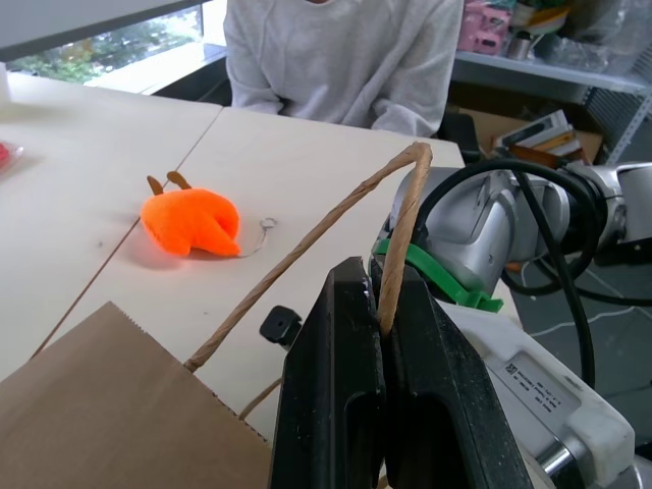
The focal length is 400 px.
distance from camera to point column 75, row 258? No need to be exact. Approx. 0.35 metres.
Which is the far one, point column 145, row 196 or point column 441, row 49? Point column 441, row 49.
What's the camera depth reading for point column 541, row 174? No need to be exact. Approx. 0.23 metres.
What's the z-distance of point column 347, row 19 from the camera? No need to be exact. Approx. 0.72 metres.
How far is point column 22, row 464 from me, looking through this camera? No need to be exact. Approx. 0.09 metres.
